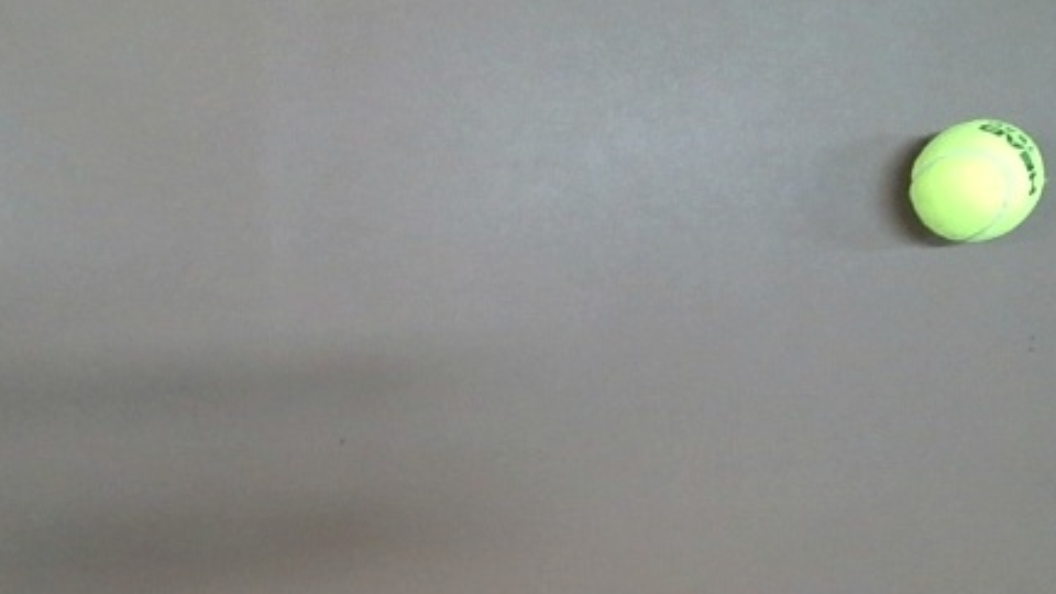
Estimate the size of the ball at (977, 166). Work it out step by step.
Physical span ≈ 6.5 cm
Edges: (977, 121), (977, 240)
Span in the image = 240 - 121 = 119 px
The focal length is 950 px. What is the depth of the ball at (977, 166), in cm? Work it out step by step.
Distance = focal length * physical span / span in the image = 950 * 6.5 / 119 = 51.9 cm
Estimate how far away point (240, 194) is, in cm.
57.6
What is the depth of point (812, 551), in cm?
61.4
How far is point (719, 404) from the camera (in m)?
0.596
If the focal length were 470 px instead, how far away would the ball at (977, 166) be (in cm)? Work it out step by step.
Distance = focal length * physical span / span in the image = 470 * 6.5 / 119 = 25.7 cm
